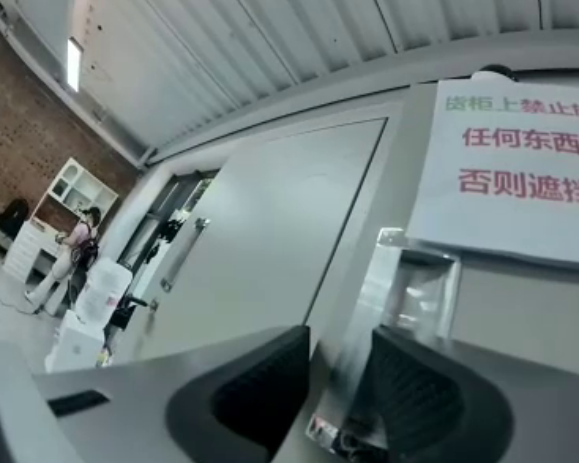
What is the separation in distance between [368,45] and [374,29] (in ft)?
0.34

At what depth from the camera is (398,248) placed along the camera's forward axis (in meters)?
0.11

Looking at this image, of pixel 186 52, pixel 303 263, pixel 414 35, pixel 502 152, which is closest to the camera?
pixel 502 152

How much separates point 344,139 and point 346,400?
22.1cm

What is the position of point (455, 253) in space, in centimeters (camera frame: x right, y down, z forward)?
(7.8, 1.2, 9.6)

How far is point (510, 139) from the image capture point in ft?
0.31

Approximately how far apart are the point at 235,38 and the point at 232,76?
0.36 meters

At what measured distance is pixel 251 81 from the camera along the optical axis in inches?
64.39

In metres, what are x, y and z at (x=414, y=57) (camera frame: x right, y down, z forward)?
(0.551, -0.817, 0.842)

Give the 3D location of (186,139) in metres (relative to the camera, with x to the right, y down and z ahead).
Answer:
(-1.254, -1.062, 2.711)

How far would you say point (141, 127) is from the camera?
3420 mm

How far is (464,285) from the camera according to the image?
9.2 cm

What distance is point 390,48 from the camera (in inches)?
37.06

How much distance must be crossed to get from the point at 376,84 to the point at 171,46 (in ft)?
5.80

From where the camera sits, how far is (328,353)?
0.11m

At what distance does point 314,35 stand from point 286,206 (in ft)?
4.54

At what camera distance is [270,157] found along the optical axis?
30.8 centimetres

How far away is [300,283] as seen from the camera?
0.17 m

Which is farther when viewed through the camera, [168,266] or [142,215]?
[142,215]

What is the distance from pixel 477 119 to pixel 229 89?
7.029 ft

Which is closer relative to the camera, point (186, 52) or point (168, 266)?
point (168, 266)

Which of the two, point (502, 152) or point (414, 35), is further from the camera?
point (414, 35)

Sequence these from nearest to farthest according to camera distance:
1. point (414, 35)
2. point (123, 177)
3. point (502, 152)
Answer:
point (502, 152) → point (414, 35) → point (123, 177)
